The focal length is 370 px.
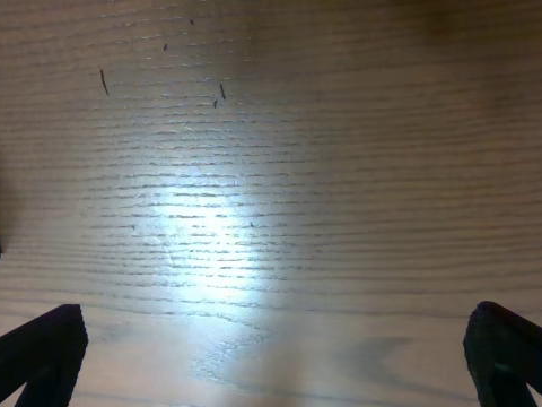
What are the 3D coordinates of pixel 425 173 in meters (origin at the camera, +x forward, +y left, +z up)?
(0.167, -0.069, 0.013)

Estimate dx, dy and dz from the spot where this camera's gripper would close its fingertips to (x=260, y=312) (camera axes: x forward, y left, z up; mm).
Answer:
(111, 2, -27)

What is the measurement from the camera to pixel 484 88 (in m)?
0.150

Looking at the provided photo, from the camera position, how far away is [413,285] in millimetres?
192

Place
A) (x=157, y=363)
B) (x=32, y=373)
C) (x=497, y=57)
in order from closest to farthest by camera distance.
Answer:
(x=32, y=373)
(x=497, y=57)
(x=157, y=363)

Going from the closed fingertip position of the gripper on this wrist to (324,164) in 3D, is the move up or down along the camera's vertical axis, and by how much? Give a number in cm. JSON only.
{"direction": "up", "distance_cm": 5.2}

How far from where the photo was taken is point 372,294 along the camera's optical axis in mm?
196

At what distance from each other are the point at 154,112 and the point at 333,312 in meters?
0.139

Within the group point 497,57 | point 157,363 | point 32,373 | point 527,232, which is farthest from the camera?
point 157,363

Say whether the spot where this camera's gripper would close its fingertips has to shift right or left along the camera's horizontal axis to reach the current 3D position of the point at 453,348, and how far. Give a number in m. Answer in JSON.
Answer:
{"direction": "right", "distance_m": 0.047}

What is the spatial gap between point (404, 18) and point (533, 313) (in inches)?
6.48

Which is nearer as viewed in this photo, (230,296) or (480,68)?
(480,68)

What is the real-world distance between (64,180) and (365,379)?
7.98 inches

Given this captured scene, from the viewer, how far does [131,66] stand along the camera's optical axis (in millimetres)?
152

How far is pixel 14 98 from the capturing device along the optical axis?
6.29 inches

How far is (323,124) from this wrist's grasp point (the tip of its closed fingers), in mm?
98

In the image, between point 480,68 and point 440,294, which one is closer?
point 480,68

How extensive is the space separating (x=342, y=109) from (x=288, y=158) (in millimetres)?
32

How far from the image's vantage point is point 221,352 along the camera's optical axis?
220 millimetres

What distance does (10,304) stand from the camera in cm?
21.3

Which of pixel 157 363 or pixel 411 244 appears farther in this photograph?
pixel 157 363

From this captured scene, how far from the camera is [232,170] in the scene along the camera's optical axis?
17.0cm

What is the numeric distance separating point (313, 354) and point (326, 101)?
145 millimetres

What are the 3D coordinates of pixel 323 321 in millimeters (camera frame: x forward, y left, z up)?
(206, -29, -66)

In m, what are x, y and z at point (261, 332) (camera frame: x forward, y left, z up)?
(0.212, 0.006, -0.075)

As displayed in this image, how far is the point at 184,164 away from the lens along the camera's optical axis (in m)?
0.170

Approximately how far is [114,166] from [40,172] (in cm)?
3.9
